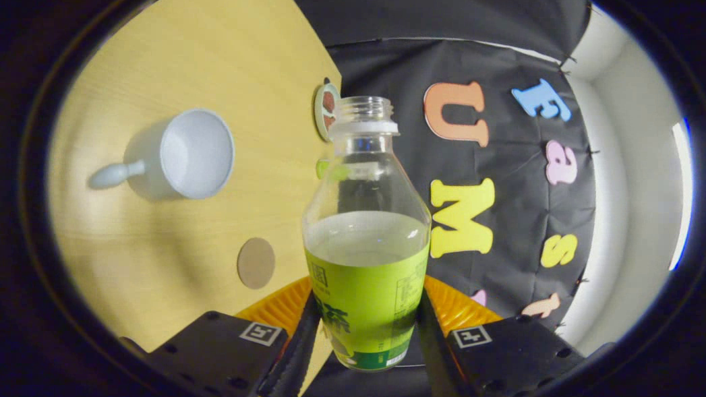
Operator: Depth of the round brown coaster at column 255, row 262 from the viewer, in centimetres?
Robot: Around 37.0 centimetres.
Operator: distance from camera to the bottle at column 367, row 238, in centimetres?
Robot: About 9.5 centimetres.
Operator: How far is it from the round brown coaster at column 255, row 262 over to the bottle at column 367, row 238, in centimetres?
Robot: They're about 35.8 centimetres apart.
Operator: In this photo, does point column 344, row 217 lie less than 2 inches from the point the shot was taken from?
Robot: nope
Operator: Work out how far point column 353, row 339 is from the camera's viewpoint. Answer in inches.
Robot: Close to 4.2 inches.
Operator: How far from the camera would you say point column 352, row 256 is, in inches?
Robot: Somewhere near 3.7 inches.
